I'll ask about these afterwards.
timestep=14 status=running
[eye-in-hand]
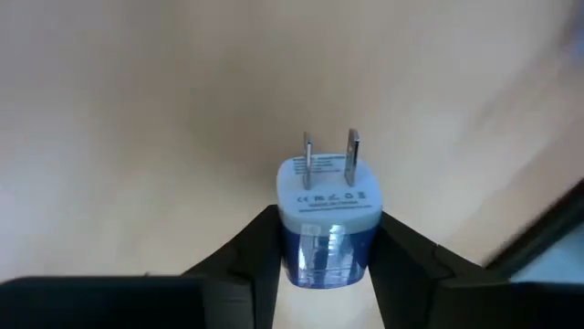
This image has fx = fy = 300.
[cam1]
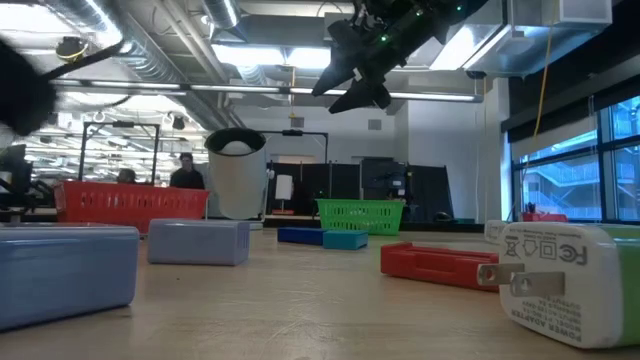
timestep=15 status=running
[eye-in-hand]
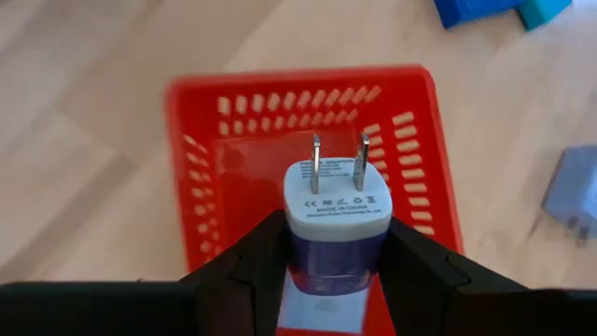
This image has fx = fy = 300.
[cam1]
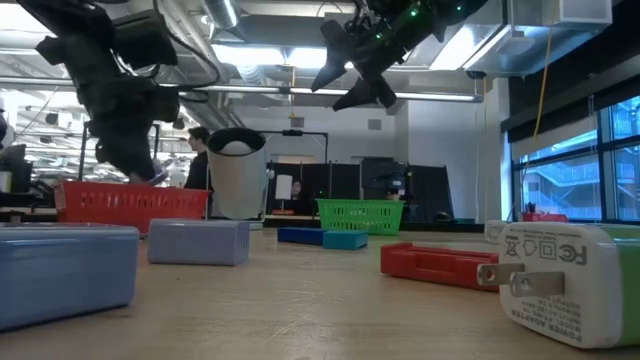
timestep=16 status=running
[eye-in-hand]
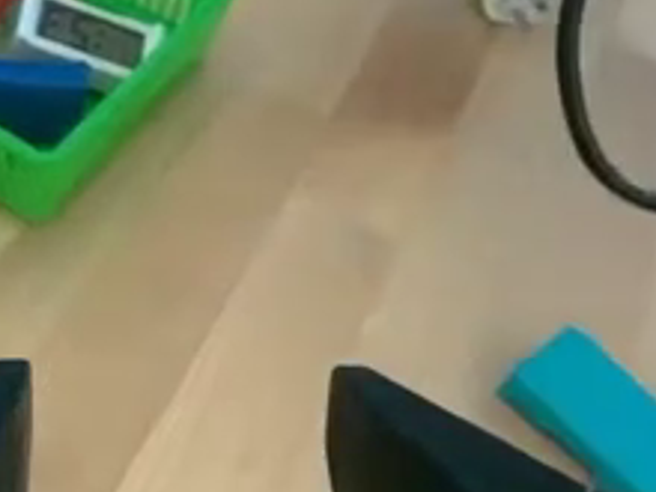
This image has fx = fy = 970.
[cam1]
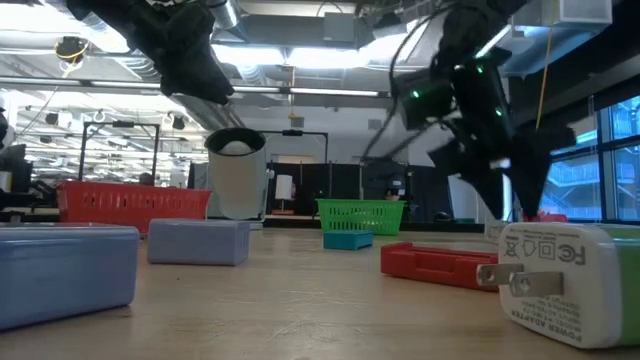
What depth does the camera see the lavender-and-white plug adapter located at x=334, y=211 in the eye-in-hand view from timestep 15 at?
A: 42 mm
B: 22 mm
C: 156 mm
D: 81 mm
D: 81 mm
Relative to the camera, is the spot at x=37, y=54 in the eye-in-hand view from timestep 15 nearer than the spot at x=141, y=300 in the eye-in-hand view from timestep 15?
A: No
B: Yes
A: No
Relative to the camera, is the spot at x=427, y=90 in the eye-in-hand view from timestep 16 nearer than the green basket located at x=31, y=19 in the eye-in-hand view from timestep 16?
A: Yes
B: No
B: No
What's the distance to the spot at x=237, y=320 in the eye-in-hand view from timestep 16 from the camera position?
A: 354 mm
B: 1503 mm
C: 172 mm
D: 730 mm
A: 354 mm
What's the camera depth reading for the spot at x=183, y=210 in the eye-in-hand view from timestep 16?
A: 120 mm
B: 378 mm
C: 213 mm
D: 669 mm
B: 378 mm
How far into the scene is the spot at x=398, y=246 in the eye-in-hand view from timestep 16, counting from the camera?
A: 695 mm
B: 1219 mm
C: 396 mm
C: 396 mm
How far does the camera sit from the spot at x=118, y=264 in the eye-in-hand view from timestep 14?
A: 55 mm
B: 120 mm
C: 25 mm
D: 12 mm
B: 120 mm
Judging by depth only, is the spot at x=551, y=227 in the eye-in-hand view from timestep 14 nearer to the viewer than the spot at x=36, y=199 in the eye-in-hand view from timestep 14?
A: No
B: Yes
A: No
